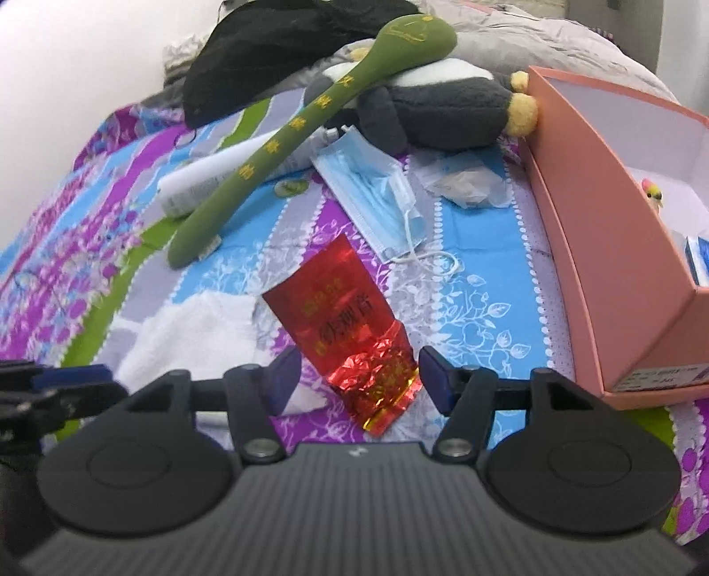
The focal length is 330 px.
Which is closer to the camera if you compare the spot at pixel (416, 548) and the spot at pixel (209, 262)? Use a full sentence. Comparing the spot at pixel (416, 548) with the spot at pixel (209, 262), the nearer to the camera is the spot at pixel (416, 548).
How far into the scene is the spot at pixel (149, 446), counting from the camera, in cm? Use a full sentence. In camera coordinates, the spot at pixel (149, 446) has a depth of 4.9 cm.
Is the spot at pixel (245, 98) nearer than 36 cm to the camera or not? No
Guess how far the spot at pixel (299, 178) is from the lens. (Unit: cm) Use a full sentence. The camera is separated from the spot at pixel (299, 178) by 36.9 cm.
